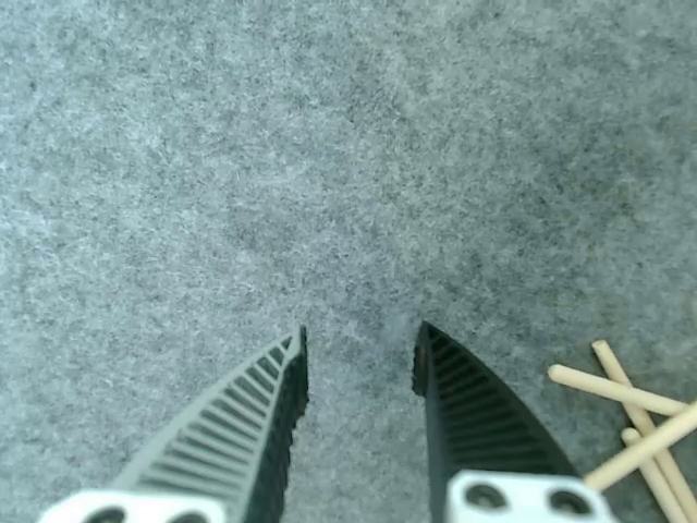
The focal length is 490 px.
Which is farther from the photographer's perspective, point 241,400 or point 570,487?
point 241,400

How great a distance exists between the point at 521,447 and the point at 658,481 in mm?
111

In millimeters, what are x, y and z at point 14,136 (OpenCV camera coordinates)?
(-102, -39, 152)

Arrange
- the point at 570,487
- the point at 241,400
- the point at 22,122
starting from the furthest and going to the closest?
the point at 22,122, the point at 241,400, the point at 570,487

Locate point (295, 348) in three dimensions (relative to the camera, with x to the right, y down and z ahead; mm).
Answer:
(-13, 21, 122)

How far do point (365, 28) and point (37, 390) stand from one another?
0.504ft

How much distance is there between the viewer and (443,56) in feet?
0.509

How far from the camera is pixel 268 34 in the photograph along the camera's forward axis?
0.153m

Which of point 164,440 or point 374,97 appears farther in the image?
point 374,97

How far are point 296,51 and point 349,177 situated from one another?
1.65 inches

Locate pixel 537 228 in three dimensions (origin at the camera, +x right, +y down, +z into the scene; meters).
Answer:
(0.062, -0.011, 0.159)

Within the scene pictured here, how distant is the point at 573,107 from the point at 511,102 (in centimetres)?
2.0

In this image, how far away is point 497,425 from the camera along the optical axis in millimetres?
93

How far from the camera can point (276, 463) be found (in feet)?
0.311

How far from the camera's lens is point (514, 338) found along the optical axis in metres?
0.161

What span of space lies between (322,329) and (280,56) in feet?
0.285

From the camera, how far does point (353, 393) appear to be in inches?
6.29

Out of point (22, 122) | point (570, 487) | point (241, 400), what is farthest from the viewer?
point (22, 122)

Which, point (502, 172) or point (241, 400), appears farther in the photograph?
point (502, 172)

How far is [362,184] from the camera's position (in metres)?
0.157

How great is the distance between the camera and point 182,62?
0.153 metres

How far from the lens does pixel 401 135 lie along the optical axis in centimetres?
15.6
